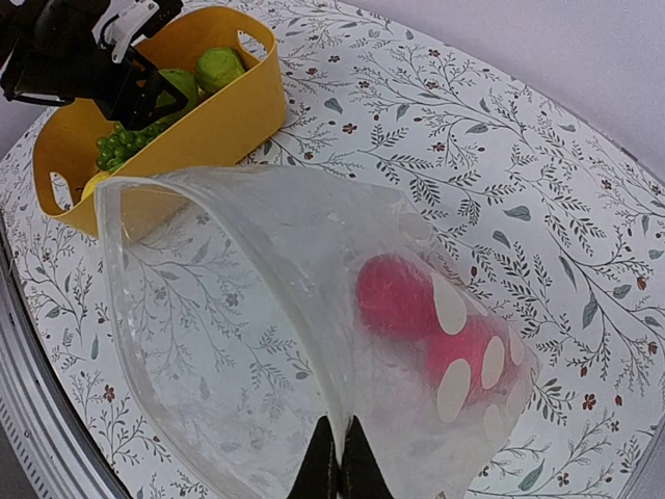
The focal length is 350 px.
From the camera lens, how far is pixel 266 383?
11.71 inches

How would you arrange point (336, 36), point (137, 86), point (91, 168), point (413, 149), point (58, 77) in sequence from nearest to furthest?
1. point (58, 77)
2. point (137, 86)
3. point (413, 149)
4. point (91, 168)
5. point (336, 36)

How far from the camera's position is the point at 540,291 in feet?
1.01

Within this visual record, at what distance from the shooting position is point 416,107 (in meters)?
0.41

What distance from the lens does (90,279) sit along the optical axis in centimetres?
37.0

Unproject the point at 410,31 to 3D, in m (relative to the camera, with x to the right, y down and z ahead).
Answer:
(0.120, -0.336, 0.474)

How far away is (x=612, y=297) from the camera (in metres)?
0.29

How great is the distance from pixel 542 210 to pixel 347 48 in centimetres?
35.3

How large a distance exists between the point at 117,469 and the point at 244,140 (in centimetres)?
39.1

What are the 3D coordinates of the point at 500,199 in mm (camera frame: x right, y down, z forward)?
(178, -51, 349)

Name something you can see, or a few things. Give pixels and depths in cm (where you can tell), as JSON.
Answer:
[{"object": "basket", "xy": [208, 114], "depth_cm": 30.4}, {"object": "red fruits", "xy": [400, 296]}]

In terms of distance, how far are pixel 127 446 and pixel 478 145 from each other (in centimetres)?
51.6

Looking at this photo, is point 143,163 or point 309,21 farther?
point 309,21

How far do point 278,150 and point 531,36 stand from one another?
0.37 metres

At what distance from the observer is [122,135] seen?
387 mm

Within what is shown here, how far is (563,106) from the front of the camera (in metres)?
0.40

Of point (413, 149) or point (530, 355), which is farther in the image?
point (413, 149)

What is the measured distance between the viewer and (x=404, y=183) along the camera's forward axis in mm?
369
